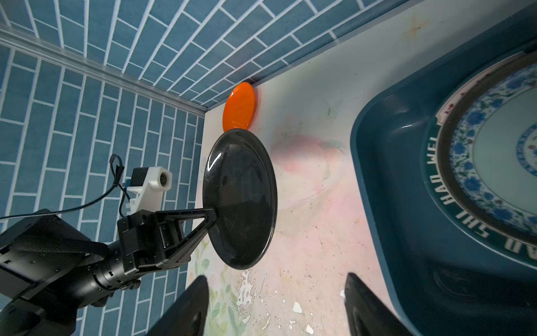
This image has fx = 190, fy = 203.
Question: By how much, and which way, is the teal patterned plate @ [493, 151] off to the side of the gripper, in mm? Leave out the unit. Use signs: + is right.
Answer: 210

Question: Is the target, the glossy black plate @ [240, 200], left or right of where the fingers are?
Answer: left

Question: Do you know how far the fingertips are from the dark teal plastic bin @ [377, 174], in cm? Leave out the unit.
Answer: 21.9

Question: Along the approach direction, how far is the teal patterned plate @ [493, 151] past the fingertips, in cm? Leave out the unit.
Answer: 10.4

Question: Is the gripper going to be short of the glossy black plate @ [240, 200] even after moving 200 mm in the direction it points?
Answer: No

